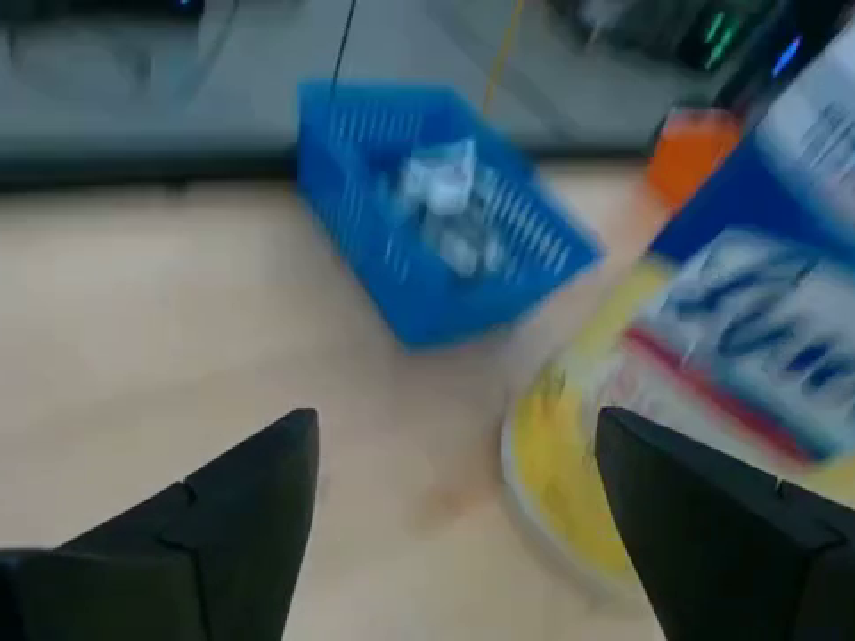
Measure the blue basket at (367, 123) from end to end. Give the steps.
Real size ≈ 15.2 cm
Edge pixels: (340, 84), (516, 318)
Size in the image = √((516 − 340)² + (318 − 84)²) = 293 px
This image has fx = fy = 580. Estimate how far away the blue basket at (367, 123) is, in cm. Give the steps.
Distance = focal length × real size / size in the image = 580 × 15.2 / 293 = 30.1 cm
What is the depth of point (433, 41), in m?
2.447
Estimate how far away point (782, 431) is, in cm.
16.3
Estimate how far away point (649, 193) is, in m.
0.495
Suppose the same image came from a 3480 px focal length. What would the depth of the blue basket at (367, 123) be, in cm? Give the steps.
Distance = focal length × real size / size in the image = 3480 × 15.2 / 293 = 180.5 cm
